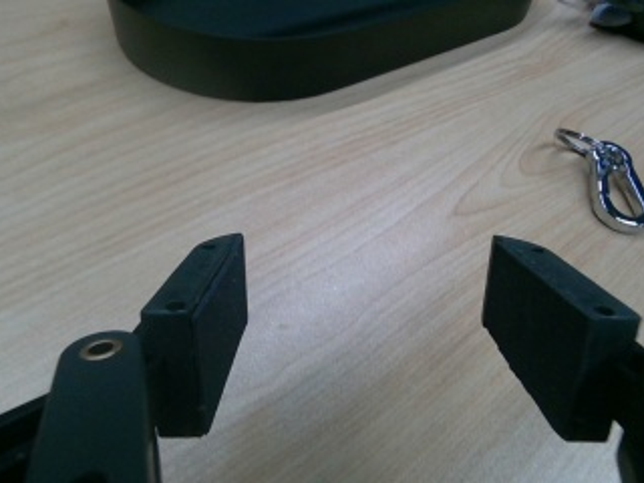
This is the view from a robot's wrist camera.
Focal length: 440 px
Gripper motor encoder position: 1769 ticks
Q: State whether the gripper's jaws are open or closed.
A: The gripper's jaws are open, with nothing held between them.
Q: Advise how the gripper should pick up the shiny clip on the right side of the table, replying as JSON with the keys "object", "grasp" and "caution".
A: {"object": "shiny clip", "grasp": "open the jaws, lower them close to the tabletop and close them across the narrow sides of the clip's body", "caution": "it is low and smooth, so it may slip, and the jaws should not press hard into the table"}
Q: Please give distance of the tray wall at (300, 47) from the carabiner clip at (614, 182).
A: 0.152m
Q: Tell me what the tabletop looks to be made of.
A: The tabletop looks like pale wood or a wood-grain laminate.
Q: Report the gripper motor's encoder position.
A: The gripper motor's encoder position is 1769 ticks.
